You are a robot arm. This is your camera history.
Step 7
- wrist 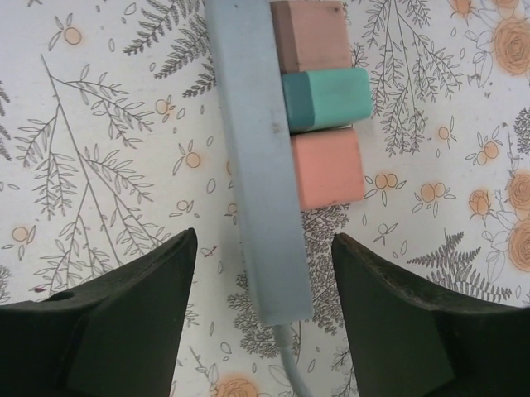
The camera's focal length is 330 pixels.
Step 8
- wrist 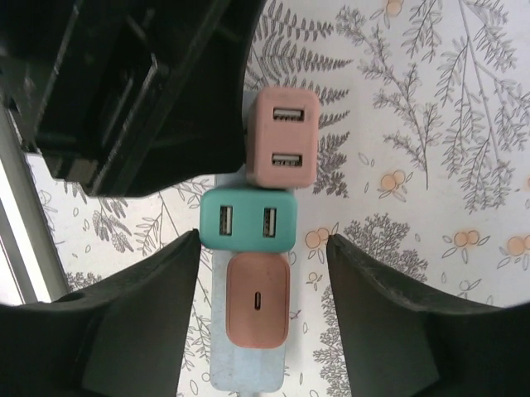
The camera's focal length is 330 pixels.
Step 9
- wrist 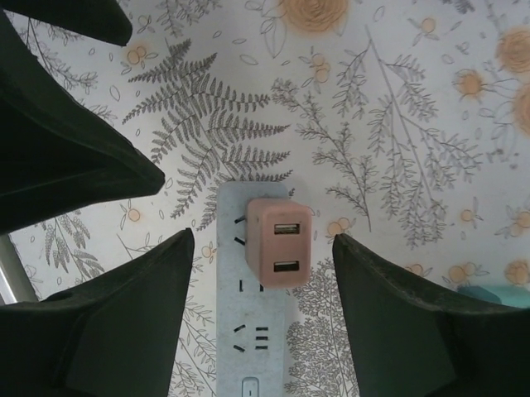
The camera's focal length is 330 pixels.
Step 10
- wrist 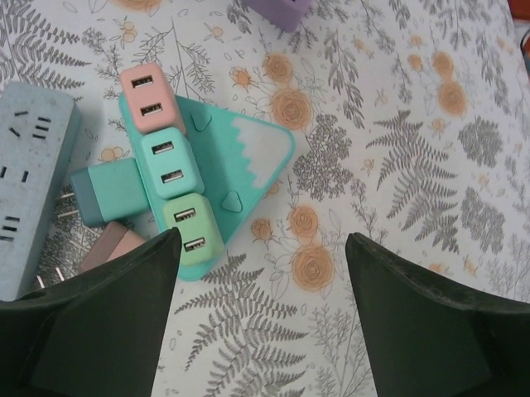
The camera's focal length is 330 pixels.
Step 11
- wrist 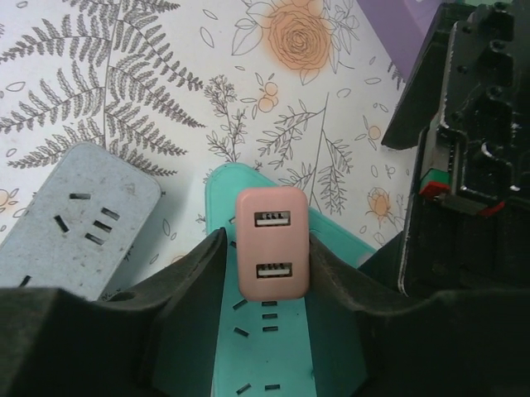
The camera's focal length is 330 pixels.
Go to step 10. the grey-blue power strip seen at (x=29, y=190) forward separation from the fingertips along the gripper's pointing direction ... 59 mm.
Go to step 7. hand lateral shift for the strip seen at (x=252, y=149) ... 5 mm to the left.
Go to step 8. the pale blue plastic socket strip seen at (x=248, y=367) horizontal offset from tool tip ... 8 mm to the left.
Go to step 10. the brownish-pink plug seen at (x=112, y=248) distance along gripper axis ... 35 mm.
